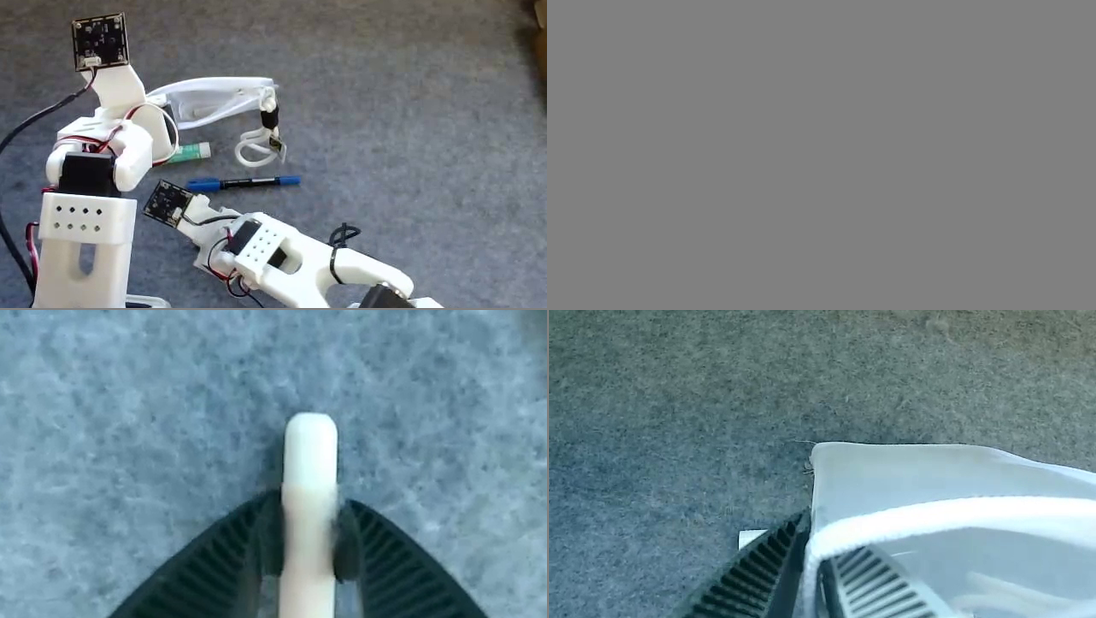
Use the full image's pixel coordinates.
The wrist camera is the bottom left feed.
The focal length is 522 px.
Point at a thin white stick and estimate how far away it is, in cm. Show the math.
Location: (308, 449)
Endpoints: (284, 549), (332, 550)
Size in pixels = √((332 - 284)² + (550 - 549)²) = 48 px
True size ≈ 1.0 cm
Depth = focal length · true size / size in pixels = 522 · 1.0 / 48 = 10.9 cm
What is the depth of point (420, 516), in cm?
12.0
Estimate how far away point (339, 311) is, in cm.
11.5
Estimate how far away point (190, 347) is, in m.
0.11
